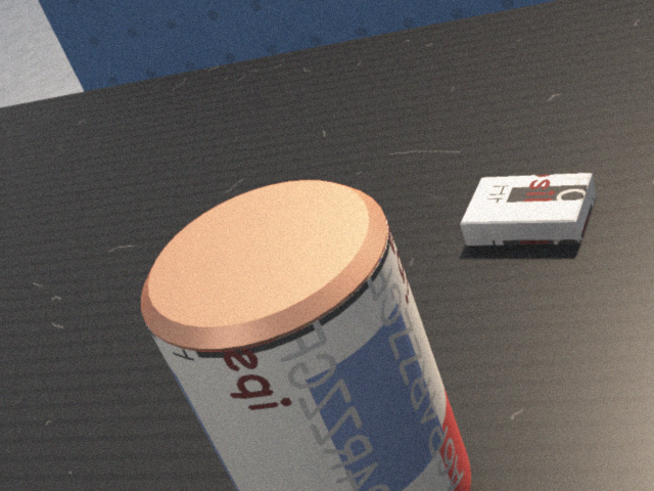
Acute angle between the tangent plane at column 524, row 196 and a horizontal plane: 0°
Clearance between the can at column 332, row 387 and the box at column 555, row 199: 10.2 cm
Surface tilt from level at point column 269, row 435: 90°
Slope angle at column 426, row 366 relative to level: 90°
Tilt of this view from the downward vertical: 57°
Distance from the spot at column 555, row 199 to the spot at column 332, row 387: 19.4 cm
